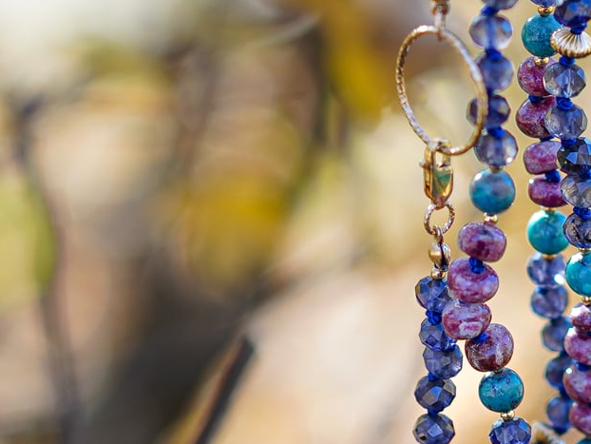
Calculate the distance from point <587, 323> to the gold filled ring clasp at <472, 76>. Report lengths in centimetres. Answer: Going straight from point <587, 323> to the gold filled ring clasp at <472, 76> covers 4 centimeters.
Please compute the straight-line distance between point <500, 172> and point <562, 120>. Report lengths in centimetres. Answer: Point <500, 172> and point <562, 120> sit about 1 centimeter from each other.
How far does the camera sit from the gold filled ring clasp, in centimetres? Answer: From the lens, the gold filled ring clasp is about 20 centimeters away.
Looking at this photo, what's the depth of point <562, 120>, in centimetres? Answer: Point <562, 120> is at a depth of 21 centimeters.
